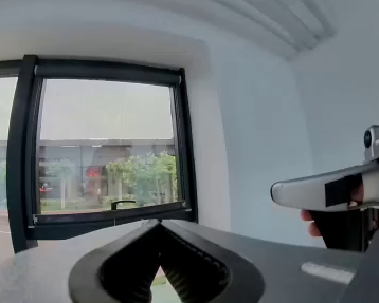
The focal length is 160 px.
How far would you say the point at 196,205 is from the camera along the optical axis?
2.838ft

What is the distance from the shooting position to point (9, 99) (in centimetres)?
46.0

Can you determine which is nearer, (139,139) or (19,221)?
(19,221)

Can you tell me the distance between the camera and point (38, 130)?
54.4 centimetres

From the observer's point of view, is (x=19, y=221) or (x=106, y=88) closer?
(x=19, y=221)

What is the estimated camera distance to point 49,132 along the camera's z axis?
23.49 inches

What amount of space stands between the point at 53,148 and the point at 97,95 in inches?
14.58

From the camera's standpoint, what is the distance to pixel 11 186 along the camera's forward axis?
408 mm

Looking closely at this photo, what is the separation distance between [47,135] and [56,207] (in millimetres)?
366

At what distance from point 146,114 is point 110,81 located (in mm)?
286

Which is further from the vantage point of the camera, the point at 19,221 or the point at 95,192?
the point at 95,192

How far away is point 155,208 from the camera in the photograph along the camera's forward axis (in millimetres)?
800

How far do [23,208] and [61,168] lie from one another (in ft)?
0.858

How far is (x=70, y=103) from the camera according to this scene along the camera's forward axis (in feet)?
2.167

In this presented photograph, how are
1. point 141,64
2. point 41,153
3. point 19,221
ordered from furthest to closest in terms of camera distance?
point 141,64
point 41,153
point 19,221

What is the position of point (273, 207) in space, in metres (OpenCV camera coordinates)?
(0.445, 0.291, 0.801)

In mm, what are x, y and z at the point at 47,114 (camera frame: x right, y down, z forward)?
(-702, -185, 595)

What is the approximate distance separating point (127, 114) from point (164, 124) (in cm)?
22.9

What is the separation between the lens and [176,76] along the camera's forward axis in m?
0.923

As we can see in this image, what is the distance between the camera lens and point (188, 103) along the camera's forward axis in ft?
3.057

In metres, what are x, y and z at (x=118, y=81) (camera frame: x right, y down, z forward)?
(-0.386, -0.405, 0.790)

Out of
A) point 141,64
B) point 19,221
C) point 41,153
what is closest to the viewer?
point 19,221

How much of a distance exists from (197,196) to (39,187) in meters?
0.810
